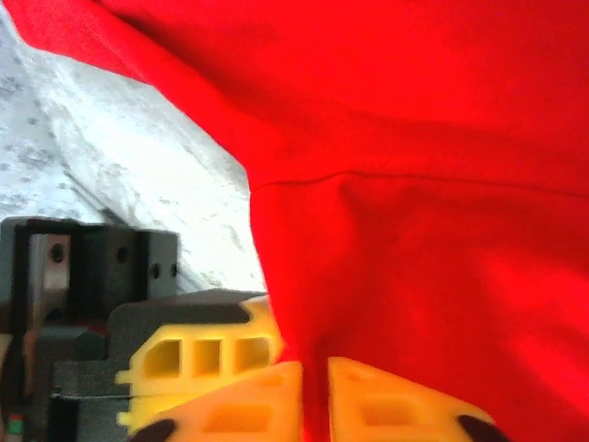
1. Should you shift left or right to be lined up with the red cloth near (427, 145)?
For the red cloth, it's right.
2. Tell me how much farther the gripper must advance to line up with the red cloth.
Still 1.5 in.
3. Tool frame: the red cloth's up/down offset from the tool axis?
Should be 1.9 in up.
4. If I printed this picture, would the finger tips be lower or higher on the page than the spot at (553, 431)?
The finger tips are higher in the picture.
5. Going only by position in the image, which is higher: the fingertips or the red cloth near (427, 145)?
In the image, the red cloth near (427, 145) appears higher than the fingertips.
